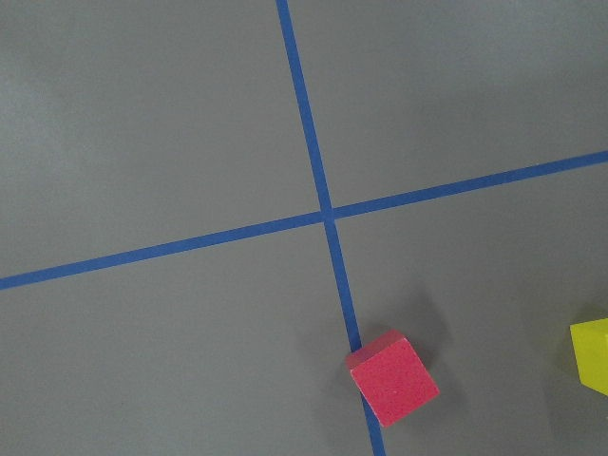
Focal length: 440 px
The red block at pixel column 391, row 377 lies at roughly 34.0 centimetres from the camera.
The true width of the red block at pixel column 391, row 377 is 5.1 centimetres.
